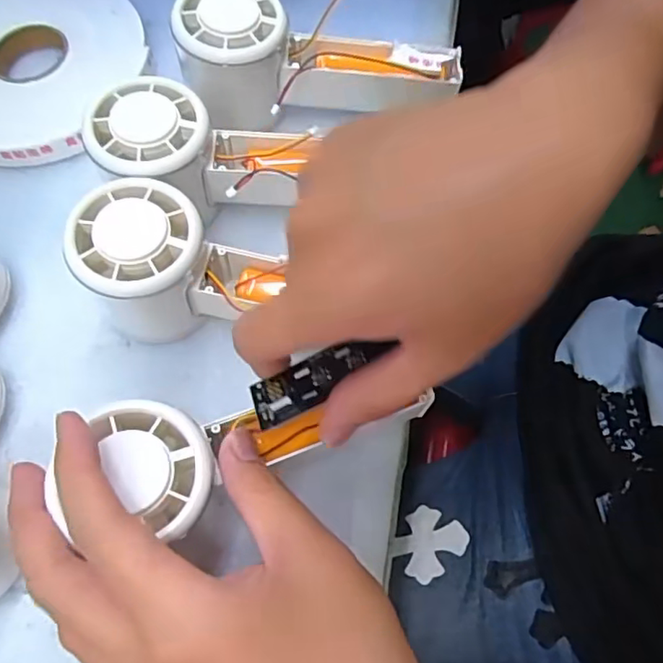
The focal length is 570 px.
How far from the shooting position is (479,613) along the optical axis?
1.208 ft

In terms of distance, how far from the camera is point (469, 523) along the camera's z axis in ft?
1.313

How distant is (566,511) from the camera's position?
389mm

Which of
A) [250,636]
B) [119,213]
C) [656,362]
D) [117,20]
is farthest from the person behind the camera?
[117,20]

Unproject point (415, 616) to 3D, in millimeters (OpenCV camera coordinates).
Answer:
(57, 193, 374)

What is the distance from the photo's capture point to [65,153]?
1.103 ft

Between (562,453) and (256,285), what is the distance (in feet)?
0.871

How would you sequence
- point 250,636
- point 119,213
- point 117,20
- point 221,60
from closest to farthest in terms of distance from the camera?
point 250,636 → point 119,213 → point 221,60 → point 117,20

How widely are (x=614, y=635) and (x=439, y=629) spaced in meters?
0.112

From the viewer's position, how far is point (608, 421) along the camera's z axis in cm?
37.6

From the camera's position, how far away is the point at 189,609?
16.0cm

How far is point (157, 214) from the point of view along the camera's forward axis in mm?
251

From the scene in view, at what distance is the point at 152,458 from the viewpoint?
20.7 centimetres

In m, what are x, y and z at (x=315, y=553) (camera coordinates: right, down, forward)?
(-0.005, 0.075, 0.189)

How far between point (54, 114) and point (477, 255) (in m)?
0.279

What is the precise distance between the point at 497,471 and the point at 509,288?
27.1 centimetres

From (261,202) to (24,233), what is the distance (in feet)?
0.446

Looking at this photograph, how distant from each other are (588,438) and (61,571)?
13.38 inches

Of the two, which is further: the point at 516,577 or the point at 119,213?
the point at 516,577

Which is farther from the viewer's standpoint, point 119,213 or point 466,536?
point 466,536

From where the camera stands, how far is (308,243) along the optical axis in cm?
17.2

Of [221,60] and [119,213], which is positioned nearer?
[119,213]

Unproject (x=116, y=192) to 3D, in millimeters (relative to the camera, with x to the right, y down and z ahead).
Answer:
(-94, -60, 256)
